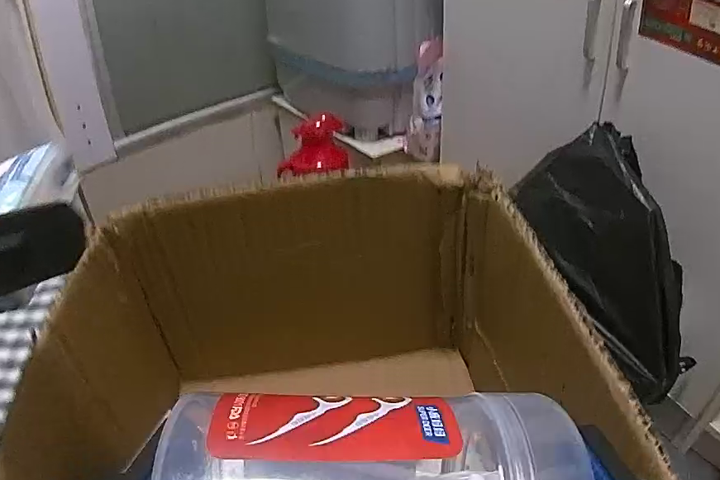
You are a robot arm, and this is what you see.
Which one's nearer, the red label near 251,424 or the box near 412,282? In the comparison between the red label near 251,424 and the box near 412,282, the closer to the camera is the red label.
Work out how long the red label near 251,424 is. At full length, the red label near 251,424 measures close to 4.9 cm.
